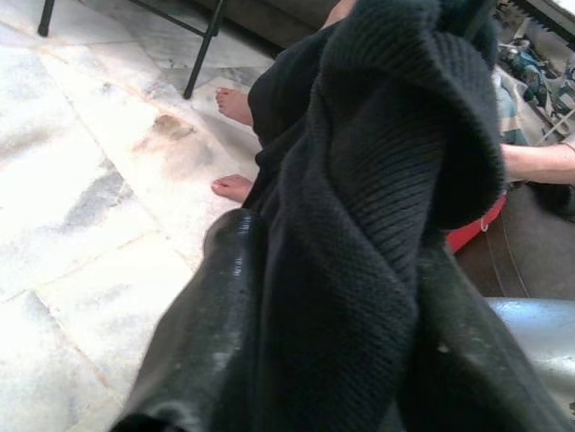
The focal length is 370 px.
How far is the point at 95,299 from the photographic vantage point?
681 mm

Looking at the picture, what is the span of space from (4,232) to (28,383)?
271mm

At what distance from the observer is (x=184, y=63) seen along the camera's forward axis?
116.5cm

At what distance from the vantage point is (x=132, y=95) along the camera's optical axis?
0.99 metres

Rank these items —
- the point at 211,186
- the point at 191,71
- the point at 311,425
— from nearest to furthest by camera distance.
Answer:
the point at 311,425
the point at 211,186
the point at 191,71

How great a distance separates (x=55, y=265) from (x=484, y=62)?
776mm

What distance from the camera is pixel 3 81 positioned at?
83.2 centimetres

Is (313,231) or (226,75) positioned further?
(226,75)

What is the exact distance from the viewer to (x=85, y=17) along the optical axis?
3.480ft

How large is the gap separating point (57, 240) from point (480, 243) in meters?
0.88

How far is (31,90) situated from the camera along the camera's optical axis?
33.58 inches

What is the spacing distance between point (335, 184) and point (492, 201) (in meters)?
0.03

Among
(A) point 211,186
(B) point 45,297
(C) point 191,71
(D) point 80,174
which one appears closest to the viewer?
(B) point 45,297

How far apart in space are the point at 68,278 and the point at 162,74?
671 millimetres

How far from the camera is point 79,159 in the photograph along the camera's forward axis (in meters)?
0.82

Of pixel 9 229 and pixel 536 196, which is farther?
pixel 536 196

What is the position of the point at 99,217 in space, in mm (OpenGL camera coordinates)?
(-391, -4, -766)

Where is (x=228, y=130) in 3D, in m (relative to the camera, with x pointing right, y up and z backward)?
(-0.175, 0.252, -1.100)

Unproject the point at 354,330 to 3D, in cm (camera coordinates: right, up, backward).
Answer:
(1.0, -1.7, -5.6)

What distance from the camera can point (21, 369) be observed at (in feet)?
1.89

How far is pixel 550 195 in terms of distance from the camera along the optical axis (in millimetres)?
811

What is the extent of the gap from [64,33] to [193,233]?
0.67m

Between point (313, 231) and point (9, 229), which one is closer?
point (313, 231)
